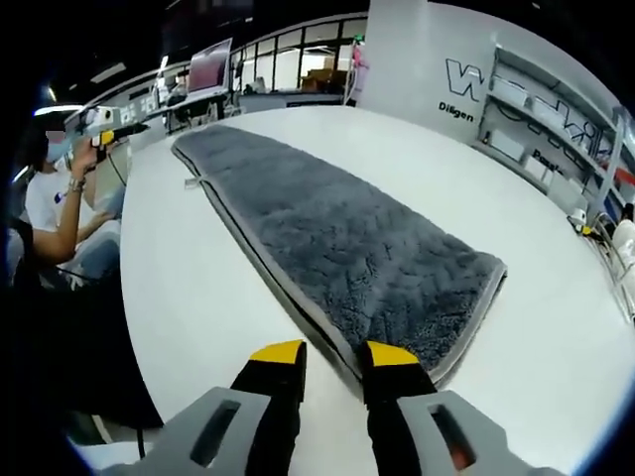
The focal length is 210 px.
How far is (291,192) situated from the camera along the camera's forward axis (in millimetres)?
234

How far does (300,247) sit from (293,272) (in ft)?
0.089

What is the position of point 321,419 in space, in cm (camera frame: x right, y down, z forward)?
(-0.4, 9.7, 8.7)

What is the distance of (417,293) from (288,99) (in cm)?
256.7

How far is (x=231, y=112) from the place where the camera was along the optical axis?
1.910 meters

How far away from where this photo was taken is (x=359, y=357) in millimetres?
103

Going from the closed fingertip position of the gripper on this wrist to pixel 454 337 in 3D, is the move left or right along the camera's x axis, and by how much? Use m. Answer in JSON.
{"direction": "right", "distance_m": 0.064}

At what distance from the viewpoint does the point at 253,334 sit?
0.401ft

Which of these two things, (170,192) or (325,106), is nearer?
(170,192)

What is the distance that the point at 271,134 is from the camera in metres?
0.456

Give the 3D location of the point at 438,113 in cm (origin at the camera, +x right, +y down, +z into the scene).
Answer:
(134.4, -164.3, 194.7)

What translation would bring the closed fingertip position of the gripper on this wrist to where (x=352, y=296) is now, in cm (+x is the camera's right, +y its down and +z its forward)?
(0.5, -2.2, 1.0)

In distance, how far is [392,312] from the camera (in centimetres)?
12.9

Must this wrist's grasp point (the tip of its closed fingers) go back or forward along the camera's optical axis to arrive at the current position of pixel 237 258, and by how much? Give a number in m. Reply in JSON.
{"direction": "forward", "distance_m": 0.040}

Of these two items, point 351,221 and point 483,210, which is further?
point 483,210

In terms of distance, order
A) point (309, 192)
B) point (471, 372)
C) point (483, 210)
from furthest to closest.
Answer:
1. point (483, 210)
2. point (309, 192)
3. point (471, 372)

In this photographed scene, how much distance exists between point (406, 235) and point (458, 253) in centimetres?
5.6

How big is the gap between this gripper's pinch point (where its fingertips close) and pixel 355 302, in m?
0.020

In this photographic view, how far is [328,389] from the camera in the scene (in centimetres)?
10.2

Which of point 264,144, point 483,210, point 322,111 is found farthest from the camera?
point 322,111

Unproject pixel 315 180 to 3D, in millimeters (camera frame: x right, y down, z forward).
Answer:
(-18, -84, 259)

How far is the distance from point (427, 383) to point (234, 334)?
11.6 cm

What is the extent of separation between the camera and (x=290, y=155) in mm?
323

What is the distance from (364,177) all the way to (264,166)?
0.495 feet

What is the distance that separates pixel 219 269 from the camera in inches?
6.17

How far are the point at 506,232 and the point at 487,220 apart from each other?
4.0 cm
